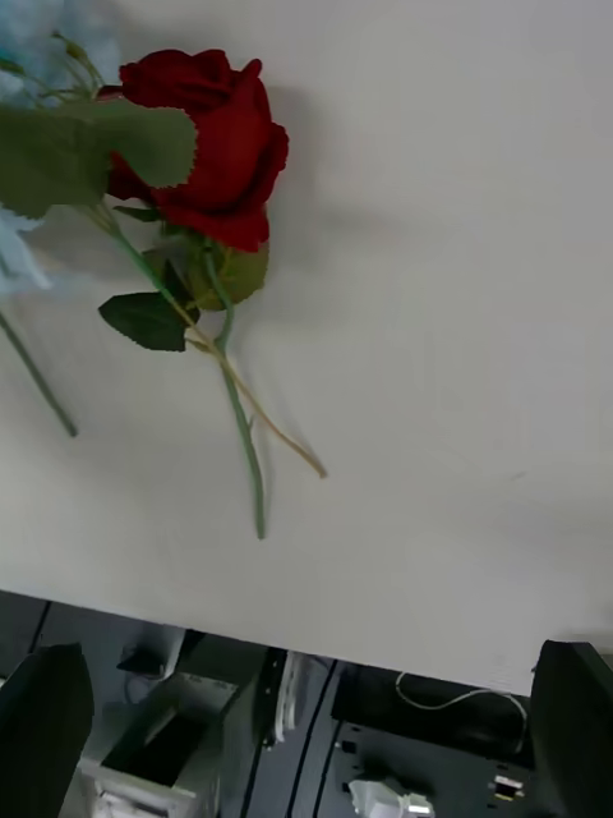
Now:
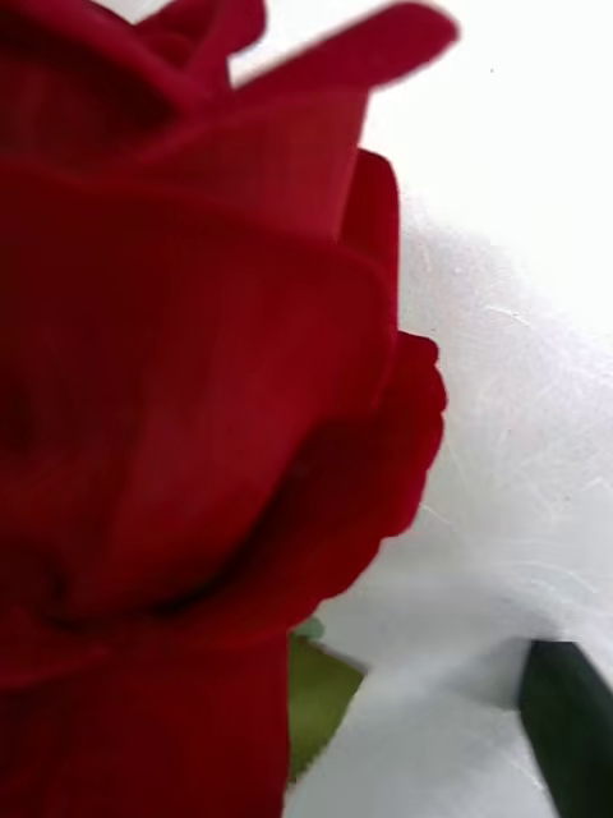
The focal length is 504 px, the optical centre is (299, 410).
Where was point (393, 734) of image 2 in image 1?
[257, 349]
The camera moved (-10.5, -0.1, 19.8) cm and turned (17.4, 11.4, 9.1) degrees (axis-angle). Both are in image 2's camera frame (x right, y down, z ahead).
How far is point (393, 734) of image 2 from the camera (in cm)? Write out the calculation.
In image 1: (257, 349)
Lens distortion: small
Without the rotation = (257, 349) rotated by (-17.4, -11.4, -9.1) degrees = (154, 520)
Disparity in x = 154 − 393 = -239 px
Pixels from centre = 154 − 299 = -145 px
Depth = (focal length × move right − pixels from centre × move ahead) ÷ disparity = (504 × (-10.5) − (-145) × 19.8) ÷ (-239) = (-5292 − (-2871)) ÷ (-239) = -2421 ÷ (-239) = 10.1 cm
